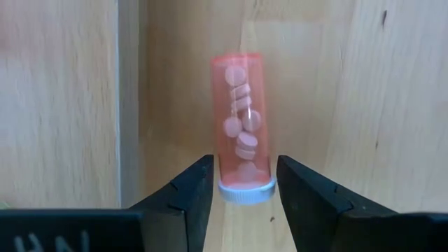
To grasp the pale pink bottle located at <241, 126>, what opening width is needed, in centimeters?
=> 2.5 cm
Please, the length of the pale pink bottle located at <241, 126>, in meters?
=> 0.069 m
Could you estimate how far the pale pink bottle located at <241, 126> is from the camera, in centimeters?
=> 10.8 cm
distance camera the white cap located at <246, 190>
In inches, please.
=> 3.9 in
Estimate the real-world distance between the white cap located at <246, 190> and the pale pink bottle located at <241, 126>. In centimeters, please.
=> 3.0 cm
